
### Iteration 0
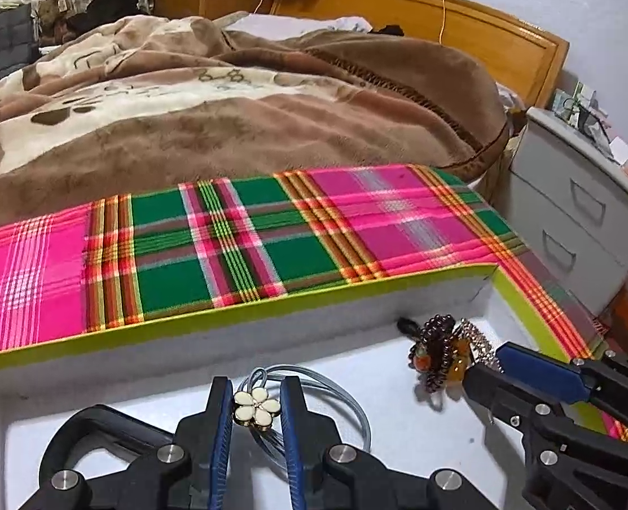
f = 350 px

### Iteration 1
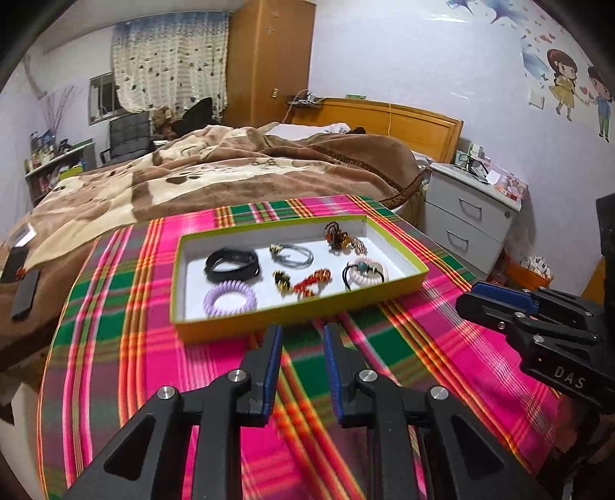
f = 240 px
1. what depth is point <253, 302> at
Looks like 23.6 cm.
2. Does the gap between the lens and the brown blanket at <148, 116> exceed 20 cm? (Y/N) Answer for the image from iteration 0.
Y
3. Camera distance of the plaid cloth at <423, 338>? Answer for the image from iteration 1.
21.8 cm or so.
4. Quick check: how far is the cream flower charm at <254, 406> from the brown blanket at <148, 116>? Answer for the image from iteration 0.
About 50.5 cm apart.
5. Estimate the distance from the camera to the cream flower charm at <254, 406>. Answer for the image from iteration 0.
Maybe 11.9 cm.
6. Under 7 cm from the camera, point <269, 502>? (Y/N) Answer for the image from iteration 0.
N
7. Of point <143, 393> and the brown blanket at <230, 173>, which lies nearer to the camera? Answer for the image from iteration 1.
Point <143, 393>, it seems.
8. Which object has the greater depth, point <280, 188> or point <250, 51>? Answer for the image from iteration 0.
The more distant is point <250, 51>.
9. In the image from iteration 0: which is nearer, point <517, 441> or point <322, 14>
Point <517, 441> is nearer the lens.
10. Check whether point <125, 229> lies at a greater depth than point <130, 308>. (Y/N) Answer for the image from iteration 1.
Y
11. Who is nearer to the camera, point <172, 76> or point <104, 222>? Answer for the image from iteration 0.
Point <104, 222> is in front.
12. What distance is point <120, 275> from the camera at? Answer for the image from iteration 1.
Depth: 24.9 cm.
